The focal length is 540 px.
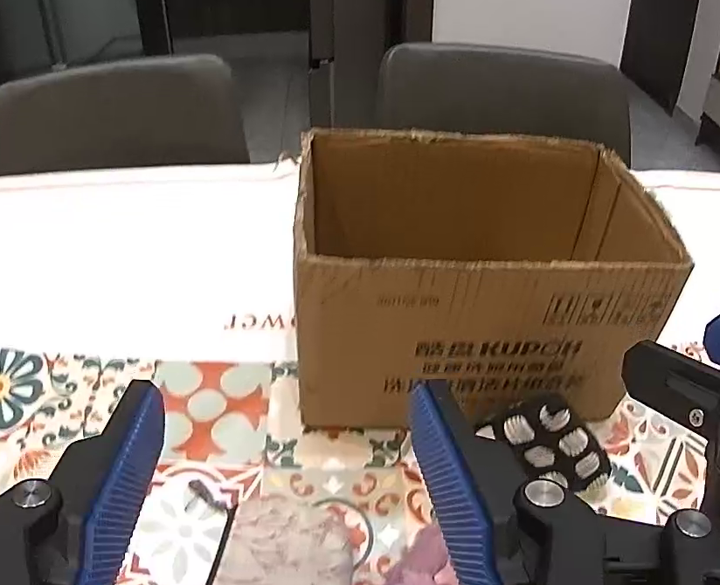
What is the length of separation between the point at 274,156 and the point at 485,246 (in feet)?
5.768

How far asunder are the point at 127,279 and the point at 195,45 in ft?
9.679

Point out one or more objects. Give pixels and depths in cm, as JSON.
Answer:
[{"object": "grey pouch", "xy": [280, 572], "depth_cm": 27.4}, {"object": "open cardboard box", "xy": [476, 307], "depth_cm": 27.8}]

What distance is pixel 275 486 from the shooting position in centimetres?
33.0

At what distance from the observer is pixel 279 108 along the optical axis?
7.809ft

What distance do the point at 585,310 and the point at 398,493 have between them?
0.162m

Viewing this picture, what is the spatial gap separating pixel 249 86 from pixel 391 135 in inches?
96.68

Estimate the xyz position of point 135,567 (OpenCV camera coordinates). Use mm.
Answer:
(-131, 172, 278)

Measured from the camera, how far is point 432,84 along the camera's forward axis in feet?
2.125

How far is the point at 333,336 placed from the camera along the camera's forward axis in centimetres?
29.2

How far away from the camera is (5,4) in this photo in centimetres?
117.1

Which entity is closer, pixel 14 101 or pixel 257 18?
pixel 14 101

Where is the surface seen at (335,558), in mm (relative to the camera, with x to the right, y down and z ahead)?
(-9, 147, 271)

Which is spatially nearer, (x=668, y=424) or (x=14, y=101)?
(x=668, y=424)

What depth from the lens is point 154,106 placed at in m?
0.609

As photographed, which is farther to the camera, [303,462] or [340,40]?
[340,40]

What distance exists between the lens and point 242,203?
21.95 inches

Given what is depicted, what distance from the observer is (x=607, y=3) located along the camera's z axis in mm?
1218
